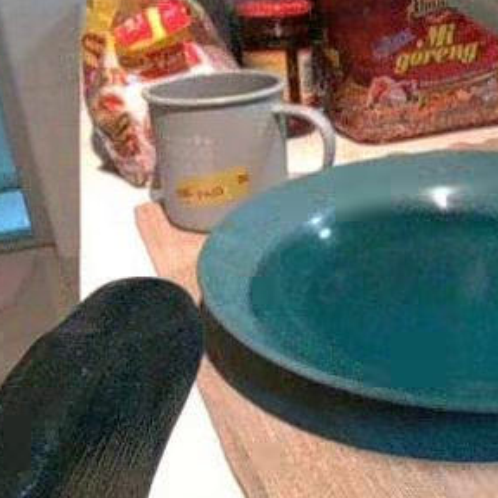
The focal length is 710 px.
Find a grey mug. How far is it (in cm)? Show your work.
Location: (225, 146)
Endpoints: (157, 162), (333, 126)
Span in pixels = sqrt((333 - 157)^2 + (162 - 126)^2) = 180 px
Physical span: about 10.3 cm
Distance = focal length * physical span / span in pixels = 710 * 10.3 / 180 = 40.6 cm
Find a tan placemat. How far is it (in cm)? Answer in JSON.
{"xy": [353, 483], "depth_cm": 22.2}
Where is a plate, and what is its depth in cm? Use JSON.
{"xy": [491, 277], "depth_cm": 32.5}
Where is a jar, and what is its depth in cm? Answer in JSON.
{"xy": [275, 25], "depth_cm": 54.5}
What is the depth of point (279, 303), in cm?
30.1
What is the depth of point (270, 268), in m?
0.320
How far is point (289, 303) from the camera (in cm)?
30.4
